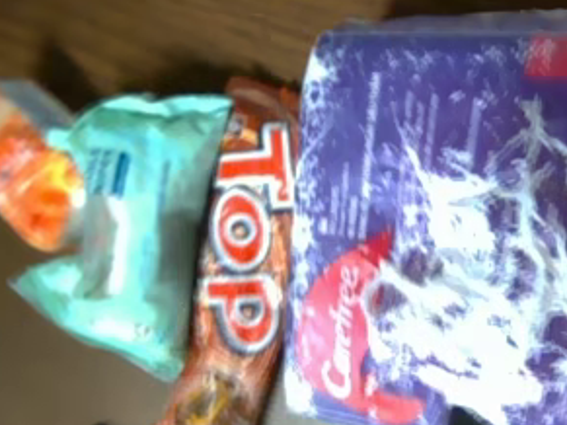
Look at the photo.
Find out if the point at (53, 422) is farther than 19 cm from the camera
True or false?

true

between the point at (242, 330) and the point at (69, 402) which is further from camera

point at (69, 402)

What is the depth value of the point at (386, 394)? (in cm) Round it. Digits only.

19

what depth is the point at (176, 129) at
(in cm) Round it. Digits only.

24

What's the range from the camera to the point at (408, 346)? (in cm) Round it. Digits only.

18

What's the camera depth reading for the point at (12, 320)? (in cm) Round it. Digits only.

34

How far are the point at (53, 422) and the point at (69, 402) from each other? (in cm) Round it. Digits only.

2

